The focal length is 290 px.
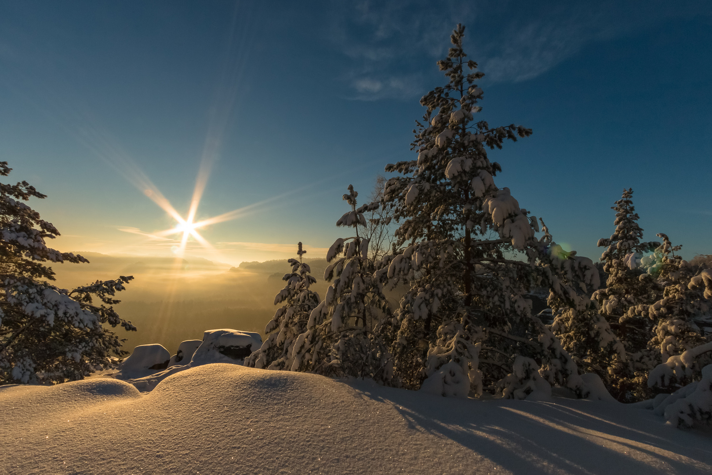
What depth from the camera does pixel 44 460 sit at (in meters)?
2.50

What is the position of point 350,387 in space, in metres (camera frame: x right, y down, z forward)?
(-0.08, 2.50, 4.83)

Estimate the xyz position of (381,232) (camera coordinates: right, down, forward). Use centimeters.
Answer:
(145, -28, 1630)

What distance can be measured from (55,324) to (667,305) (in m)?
23.1

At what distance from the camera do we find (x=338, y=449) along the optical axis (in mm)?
2846

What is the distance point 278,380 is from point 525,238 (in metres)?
5.16

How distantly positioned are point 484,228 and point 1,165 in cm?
1597

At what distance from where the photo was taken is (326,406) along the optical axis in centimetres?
379

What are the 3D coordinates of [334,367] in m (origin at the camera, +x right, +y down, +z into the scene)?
(-0.45, 2.76, 6.12)

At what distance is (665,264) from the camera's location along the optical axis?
12094 millimetres

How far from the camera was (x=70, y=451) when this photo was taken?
262cm

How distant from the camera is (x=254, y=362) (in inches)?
445

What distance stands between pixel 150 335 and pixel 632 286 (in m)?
71.7

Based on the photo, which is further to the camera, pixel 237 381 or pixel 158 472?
pixel 237 381

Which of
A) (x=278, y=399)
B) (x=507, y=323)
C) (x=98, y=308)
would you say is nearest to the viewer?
(x=278, y=399)

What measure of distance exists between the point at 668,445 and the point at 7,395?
883 cm

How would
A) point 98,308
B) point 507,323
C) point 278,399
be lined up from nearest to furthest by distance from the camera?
1. point 278,399
2. point 507,323
3. point 98,308

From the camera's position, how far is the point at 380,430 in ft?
10.7

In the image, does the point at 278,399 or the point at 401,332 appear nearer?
the point at 278,399

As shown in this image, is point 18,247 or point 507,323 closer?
point 507,323

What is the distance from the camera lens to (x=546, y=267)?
6484 millimetres

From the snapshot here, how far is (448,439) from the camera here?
3180mm

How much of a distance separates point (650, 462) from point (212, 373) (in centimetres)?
554
